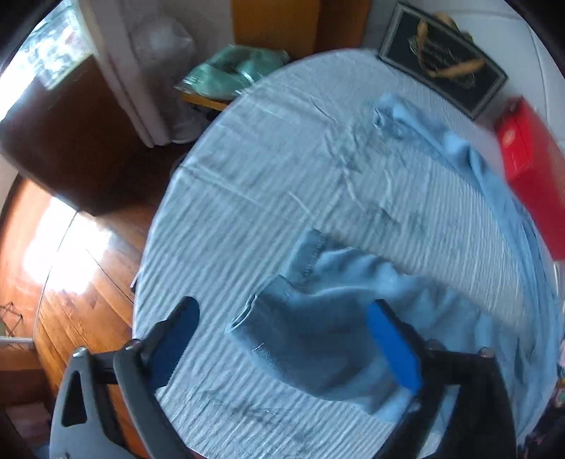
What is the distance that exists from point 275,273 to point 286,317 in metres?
0.050

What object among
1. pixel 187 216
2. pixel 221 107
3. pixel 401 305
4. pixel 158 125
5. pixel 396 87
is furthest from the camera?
pixel 158 125

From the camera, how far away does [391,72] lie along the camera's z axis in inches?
12.79

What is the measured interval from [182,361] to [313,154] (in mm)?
269

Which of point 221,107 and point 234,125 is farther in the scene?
point 221,107

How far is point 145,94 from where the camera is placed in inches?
29.49

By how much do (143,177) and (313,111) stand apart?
1.260 m

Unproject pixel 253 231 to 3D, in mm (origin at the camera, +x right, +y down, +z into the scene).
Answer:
(-29, -6, 214)

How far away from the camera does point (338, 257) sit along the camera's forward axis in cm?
20.3

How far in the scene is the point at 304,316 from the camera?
167 millimetres

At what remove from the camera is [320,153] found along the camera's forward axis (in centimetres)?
24.4

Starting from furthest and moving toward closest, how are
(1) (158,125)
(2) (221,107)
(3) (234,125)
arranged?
(1) (158,125) > (2) (221,107) > (3) (234,125)

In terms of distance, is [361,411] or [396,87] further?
[396,87]

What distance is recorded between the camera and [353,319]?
170mm

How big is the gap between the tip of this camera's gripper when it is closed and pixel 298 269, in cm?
7.5

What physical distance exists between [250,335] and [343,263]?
0.108 metres

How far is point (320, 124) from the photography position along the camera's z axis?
258mm

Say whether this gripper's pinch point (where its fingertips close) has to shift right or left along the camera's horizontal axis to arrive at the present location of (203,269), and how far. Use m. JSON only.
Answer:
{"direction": "left", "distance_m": 0.077}

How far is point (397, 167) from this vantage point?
0.244m

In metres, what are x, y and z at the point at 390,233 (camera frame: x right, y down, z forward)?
(0.120, -0.005, 0.219)

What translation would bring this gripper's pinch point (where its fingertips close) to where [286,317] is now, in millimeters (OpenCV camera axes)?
(4, 28, 34)

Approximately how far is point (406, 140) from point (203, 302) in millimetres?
341

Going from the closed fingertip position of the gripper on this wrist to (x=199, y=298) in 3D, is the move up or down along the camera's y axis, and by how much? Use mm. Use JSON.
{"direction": "down", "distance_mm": 24}

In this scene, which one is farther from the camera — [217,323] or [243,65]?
[243,65]

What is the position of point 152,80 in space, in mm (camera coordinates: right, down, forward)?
(-642, -776, 713)

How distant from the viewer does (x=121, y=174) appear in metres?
1.124

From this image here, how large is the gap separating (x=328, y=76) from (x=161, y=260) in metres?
0.379
